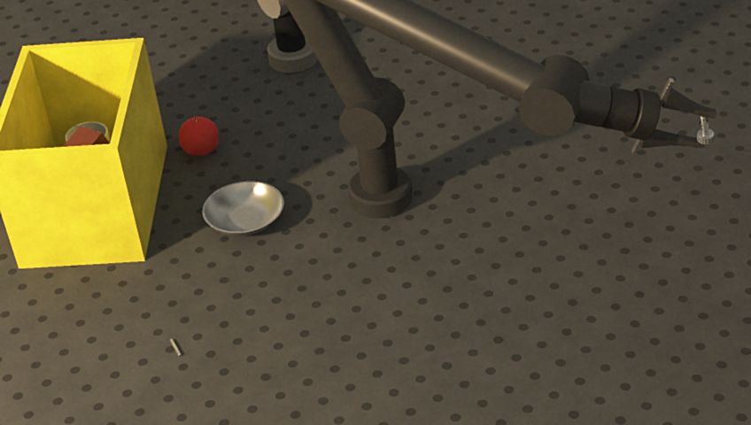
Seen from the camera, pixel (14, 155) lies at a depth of 2.1 metres.
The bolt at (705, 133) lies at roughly 2.0 metres from the camera.
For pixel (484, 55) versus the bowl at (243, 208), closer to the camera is pixel (484, 55).
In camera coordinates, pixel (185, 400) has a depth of 2.0 metres.
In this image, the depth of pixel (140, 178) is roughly 2.2 metres.
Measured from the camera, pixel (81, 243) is 2.2 metres away.
